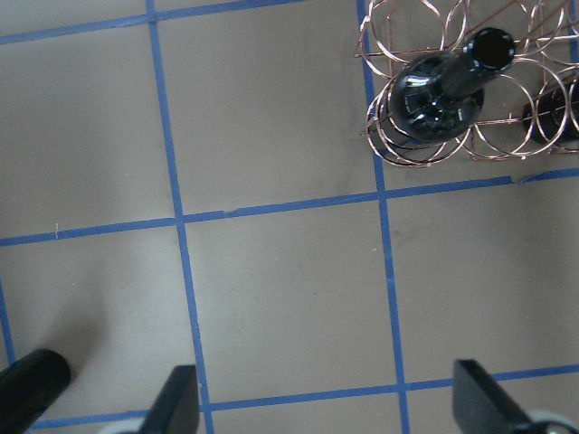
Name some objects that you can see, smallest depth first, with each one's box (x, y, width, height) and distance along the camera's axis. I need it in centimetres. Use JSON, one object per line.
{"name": "black cylinder", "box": [441, 27, 75, 72], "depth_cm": 23.6}
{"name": "dark glass bottle", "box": [389, 27, 126, 115], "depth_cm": 30.4}
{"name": "dark glass bottle", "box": [523, 77, 56, 67], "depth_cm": 40.6}
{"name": "black cylinder", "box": [0, 350, 71, 84], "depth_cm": 45.4}

